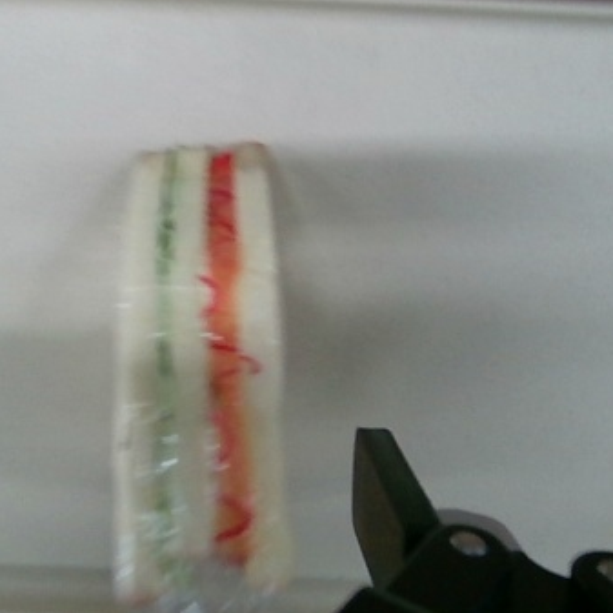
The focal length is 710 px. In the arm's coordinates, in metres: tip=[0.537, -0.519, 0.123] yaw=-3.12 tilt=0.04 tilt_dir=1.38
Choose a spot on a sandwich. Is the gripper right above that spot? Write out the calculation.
Sandwich: at (200, 366)
Going straight down, the gripper lands at: (161, 373)
Gap right in the image ≈ 0.011 m
Gap up in the image ≈ 0.003 m
Image right, in the arm's axes = (cos(yaw), sin(yaw)) = (cos(-3.12), sin(-3.12)) = (-1.000, -0.022)
Image up, in the arm's axes = (-sin(yaw), cos(yaw)) = (0.022, -1.000)
Move = gap right · image right + gap up · image up = 0.011 · (-1.000, -0.022) + 0.003 · (0.022, -1.000) = (-0.011, -0.003) m
New position = tip + move = (0.537, -0.519) + (-0.011, -0.003) = (0.526, -0.522) m
Length of the move = √((-0.011)² + (-0.003)²) = 0.011 m
Lined up (within 0.02 m)? 0.011 < 0.02, so yes
